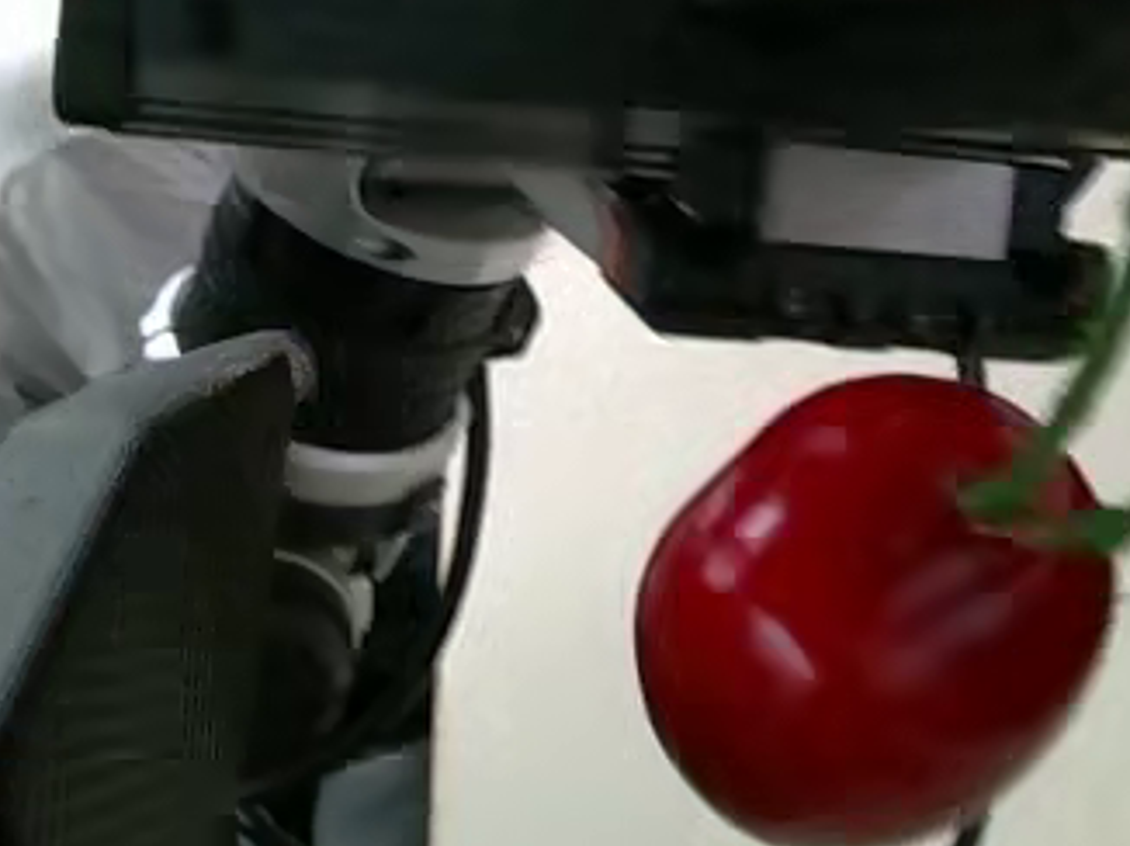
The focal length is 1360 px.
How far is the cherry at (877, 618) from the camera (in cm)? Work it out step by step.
Actual size ≈ 2.5 cm
Endpoints: (726, 467), (1022, 764)
Size in pixels = √((1022 − 726)² + (764 − 467)²) = 419 px
Distance from the camera = focal length × actual size ÷ size in pixels = 1360 × 2.5 ÷ 419 = 8.1 cm
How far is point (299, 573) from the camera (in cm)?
27.6
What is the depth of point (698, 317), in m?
0.099
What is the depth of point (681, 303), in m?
0.098
